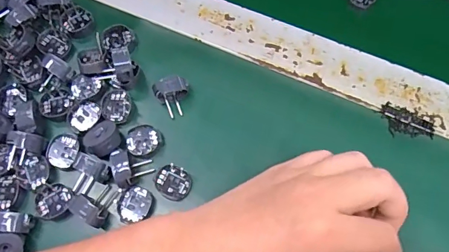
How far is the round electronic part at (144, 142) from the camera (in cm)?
33.7
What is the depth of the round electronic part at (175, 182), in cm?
32.6
